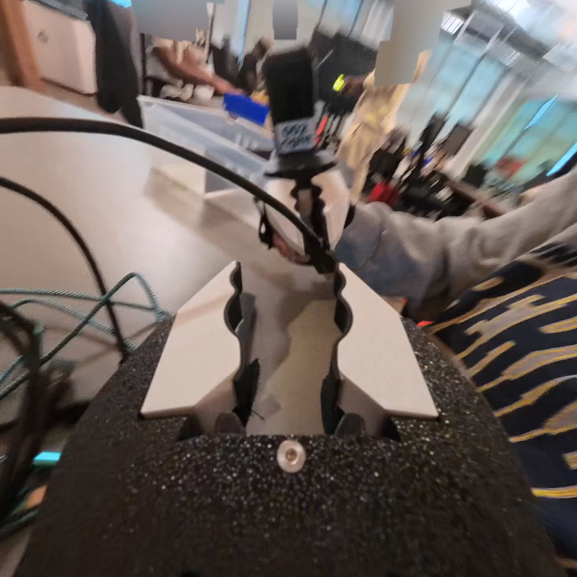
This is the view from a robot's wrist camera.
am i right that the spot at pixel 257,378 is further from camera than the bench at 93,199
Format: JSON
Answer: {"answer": false}
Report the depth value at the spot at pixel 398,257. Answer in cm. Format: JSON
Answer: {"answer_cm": 32.6}
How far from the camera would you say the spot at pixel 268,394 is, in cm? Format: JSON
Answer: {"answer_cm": 19.5}
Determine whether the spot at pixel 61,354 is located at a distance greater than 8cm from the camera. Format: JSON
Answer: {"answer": true}
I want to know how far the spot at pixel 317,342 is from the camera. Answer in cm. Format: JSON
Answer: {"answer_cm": 25.5}
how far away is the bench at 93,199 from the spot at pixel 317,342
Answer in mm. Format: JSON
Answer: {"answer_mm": 338}
